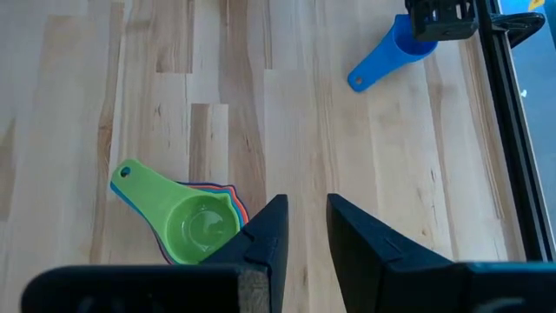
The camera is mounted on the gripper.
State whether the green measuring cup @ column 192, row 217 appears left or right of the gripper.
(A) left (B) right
A

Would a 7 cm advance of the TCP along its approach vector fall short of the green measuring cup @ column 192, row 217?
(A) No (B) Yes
B

